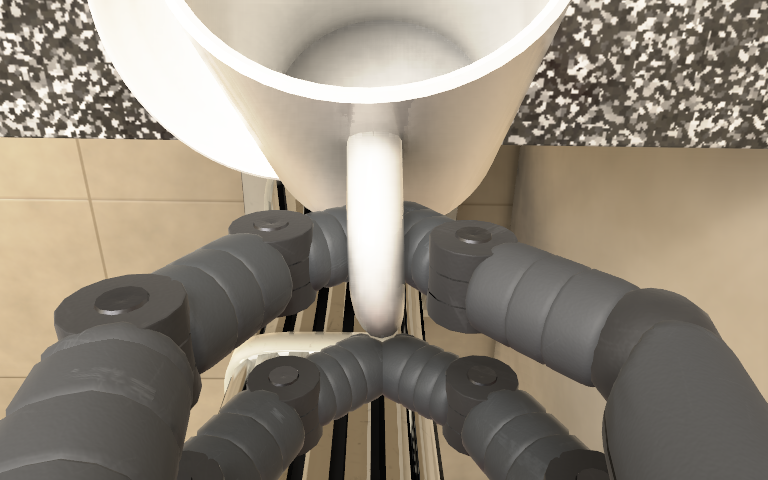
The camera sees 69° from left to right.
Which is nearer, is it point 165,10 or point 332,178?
point 332,178

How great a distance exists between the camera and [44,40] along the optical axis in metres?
0.36

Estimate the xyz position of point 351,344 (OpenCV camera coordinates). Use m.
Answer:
(-0.008, 0.025, 0.136)

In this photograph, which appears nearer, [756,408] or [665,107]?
[756,408]

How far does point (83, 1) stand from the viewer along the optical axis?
1.165ft

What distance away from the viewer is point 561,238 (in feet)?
3.42

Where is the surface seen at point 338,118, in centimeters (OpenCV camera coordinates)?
(-0.8, -2.2, 10.3)

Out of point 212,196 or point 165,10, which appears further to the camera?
point 212,196

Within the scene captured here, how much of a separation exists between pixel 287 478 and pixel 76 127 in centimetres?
33.5

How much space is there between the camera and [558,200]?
3.486 feet

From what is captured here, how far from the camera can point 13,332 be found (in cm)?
154.3

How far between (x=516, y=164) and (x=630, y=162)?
600mm

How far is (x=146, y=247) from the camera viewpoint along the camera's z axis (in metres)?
1.44

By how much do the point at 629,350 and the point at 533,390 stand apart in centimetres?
121.0

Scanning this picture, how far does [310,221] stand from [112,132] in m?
0.34

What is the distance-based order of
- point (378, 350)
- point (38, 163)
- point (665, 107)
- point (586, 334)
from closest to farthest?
1. point (586, 334)
2. point (378, 350)
3. point (665, 107)
4. point (38, 163)

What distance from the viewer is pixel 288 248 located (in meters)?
0.10

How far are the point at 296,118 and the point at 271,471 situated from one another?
6.8 cm

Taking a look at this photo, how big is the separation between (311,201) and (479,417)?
0.08 m

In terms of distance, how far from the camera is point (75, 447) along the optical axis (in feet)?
0.18

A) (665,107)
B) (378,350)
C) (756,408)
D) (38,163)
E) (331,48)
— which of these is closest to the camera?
(756,408)

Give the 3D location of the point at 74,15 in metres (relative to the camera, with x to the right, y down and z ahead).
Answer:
(-0.198, -0.144, 0.359)

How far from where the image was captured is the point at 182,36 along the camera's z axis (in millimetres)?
349
